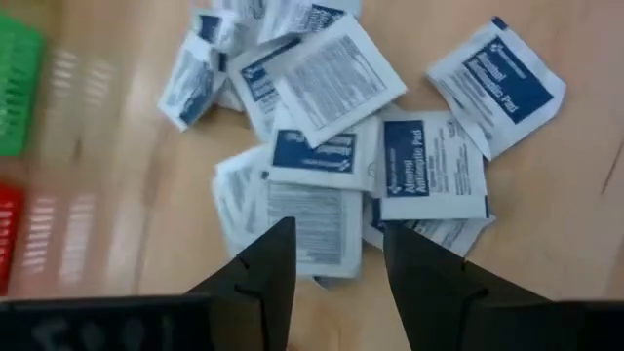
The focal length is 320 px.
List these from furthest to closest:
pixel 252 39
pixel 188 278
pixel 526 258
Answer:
pixel 188 278, pixel 252 39, pixel 526 258

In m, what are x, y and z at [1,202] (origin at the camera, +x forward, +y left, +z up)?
(0.221, 0.222, -0.017)

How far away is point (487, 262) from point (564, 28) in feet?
0.347

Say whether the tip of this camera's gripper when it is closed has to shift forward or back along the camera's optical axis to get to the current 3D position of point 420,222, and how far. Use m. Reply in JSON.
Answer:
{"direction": "forward", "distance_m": 0.036}

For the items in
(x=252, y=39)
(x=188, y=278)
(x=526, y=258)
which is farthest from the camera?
(x=188, y=278)

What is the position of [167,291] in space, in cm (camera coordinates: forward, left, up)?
(19.2, 9.0, -6.9)

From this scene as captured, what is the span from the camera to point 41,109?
221 millimetres

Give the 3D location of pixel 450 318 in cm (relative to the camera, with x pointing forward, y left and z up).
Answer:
(6.5, -2.8, -2.9)

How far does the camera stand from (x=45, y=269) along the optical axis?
0.728 feet

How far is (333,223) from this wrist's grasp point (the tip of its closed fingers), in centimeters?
3.8

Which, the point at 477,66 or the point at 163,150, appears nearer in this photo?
the point at 477,66

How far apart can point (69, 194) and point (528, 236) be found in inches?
10.77

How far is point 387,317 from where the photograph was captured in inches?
6.10

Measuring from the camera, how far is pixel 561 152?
134mm

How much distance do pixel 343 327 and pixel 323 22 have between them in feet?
0.498

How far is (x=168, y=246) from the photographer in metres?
0.191

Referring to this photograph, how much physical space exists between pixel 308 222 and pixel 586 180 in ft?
0.394

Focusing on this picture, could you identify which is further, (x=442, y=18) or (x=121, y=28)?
(x=121, y=28)

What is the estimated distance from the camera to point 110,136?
0.666 feet

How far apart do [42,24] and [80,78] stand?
53 mm

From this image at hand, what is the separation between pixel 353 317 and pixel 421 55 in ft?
0.436

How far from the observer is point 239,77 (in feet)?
0.546

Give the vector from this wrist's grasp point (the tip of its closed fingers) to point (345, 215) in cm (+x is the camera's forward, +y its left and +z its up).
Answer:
(3.7, -0.4, 0.2)

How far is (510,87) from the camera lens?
137mm

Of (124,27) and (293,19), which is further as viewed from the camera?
(124,27)

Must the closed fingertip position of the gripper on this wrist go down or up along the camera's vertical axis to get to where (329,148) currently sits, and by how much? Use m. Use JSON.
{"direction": "up", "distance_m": 0.033}

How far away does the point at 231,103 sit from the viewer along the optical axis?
172mm
